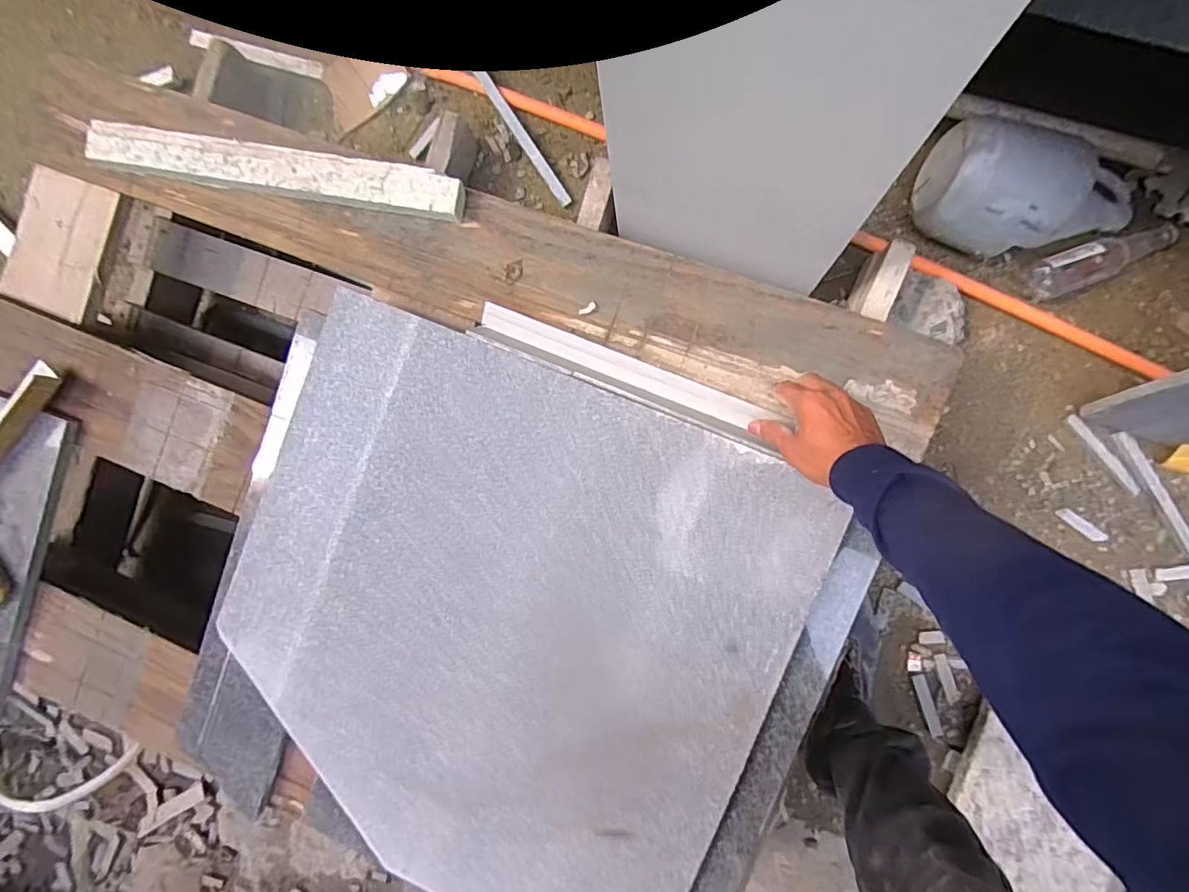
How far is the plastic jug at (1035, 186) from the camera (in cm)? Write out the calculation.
Edge pixels: (912, 222), (1122, 179)
Actual size ≈ 26.6 cm
Apparent size = √((1122 - 912)² + (222 - 179)²) = 214 px
Focal length ≈ 540 px
Depth = focal length · actual size / apparent size = 540 · 26.6 / 214 = 67.1 cm
